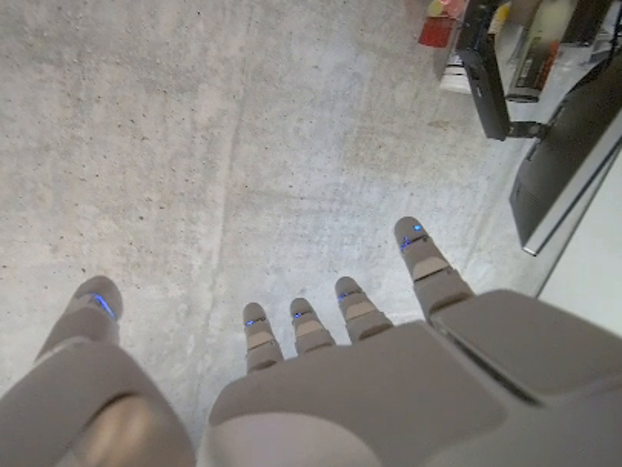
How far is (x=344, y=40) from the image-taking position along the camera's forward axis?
0.892 metres

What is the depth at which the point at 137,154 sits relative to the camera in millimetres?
689

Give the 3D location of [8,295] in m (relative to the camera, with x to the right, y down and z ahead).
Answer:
(-0.650, 0.121, 0.620)

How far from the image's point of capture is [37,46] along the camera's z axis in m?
0.537

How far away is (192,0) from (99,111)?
269 mm

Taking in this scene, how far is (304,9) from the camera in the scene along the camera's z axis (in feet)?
2.638

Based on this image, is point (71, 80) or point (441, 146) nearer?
point (71, 80)

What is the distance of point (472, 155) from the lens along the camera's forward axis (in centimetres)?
133.9

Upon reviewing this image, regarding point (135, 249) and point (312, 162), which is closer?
point (135, 249)

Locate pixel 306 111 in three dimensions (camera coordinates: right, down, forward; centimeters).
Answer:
(-2.0, -28.1, 89.6)

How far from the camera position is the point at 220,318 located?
37.90 inches

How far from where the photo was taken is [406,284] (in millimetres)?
1421

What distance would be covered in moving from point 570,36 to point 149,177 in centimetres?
72.5

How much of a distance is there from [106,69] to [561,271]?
2.201 metres

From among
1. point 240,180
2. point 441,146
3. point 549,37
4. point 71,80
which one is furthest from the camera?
point 441,146

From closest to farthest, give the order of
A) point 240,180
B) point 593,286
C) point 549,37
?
1. point 240,180
2. point 549,37
3. point 593,286

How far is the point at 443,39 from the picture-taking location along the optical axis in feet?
3.314

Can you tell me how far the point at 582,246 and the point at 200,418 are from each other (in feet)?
6.405

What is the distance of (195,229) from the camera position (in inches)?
32.43

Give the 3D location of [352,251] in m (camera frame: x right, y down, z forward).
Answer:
(0.128, 0.058, 1.181)

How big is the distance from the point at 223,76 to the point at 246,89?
2.43 inches

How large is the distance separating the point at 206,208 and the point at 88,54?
0.372 m

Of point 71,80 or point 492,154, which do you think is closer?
point 71,80
